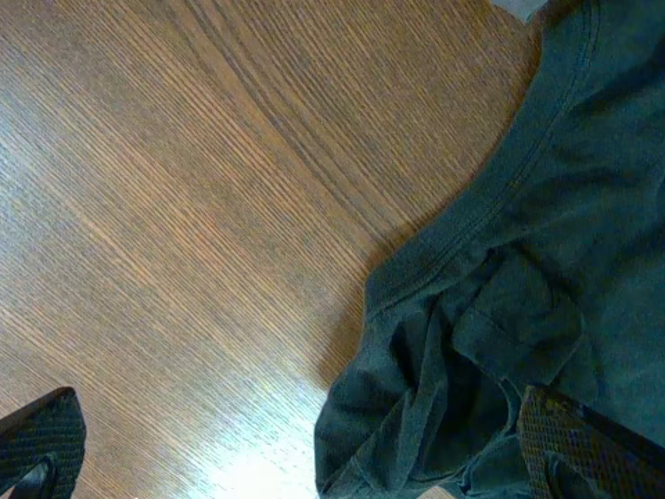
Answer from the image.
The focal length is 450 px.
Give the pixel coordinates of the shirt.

(484, 333)

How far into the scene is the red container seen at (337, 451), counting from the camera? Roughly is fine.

Not visible.

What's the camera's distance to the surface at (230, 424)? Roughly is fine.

11 in.

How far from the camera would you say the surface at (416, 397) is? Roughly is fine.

9 in.

